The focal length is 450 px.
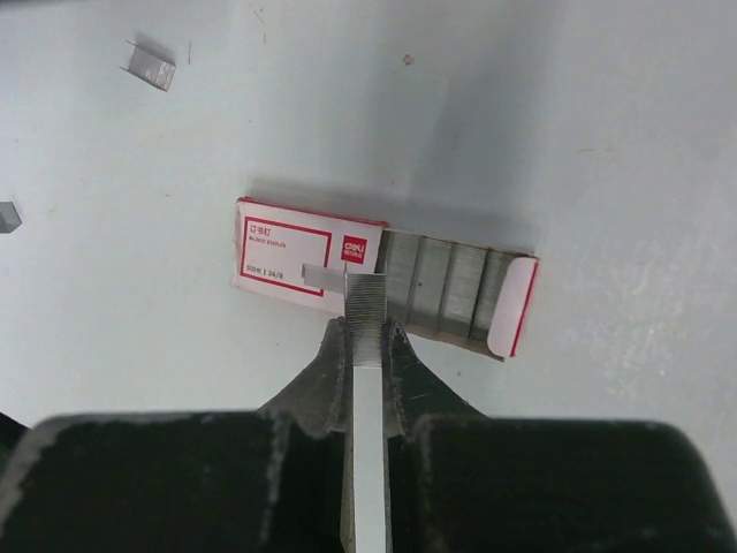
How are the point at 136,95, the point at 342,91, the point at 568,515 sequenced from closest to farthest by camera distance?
the point at 568,515
the point at 342,91
the point at 136,95

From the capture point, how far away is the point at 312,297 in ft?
0.61

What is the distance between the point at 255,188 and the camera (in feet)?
0.67

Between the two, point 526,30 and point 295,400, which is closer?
point 295,400

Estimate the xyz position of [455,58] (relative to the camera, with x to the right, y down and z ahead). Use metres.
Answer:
(0.030, -0.083, 0.167)

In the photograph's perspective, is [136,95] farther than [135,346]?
No

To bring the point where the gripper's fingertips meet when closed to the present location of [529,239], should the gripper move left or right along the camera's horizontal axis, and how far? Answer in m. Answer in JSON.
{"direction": "right", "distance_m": 0.059}

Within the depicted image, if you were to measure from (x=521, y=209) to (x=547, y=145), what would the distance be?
0.02 metres

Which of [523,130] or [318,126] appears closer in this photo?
[523,130]

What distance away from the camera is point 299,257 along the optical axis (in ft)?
0.61

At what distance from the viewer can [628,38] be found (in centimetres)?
14.8

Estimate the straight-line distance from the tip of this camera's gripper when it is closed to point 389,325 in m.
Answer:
0.02

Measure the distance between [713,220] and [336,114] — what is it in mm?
142

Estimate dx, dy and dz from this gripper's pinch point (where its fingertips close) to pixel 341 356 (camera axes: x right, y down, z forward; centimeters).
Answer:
(-0.6, 0.1, -4.3)

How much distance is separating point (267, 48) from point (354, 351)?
146 millimetres

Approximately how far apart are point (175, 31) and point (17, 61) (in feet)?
0.35

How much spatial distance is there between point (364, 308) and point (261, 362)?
0.323 ft

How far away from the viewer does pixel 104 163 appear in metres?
0.23

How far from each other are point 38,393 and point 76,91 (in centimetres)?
18.0

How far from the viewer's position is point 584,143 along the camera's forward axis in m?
0.16

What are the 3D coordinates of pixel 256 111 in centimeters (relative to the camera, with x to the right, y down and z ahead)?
(-5.2, -7.4, 19.8)

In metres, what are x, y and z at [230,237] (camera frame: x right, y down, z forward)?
(-0.067, -0.019, 0.210)

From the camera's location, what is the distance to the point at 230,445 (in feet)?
0.11

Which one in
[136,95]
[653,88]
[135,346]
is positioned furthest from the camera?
[135,346]

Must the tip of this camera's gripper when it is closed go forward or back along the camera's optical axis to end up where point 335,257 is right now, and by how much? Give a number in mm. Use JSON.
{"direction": "forward", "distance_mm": 32}

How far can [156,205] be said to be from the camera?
8.78 inches

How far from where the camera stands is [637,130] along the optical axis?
151mm
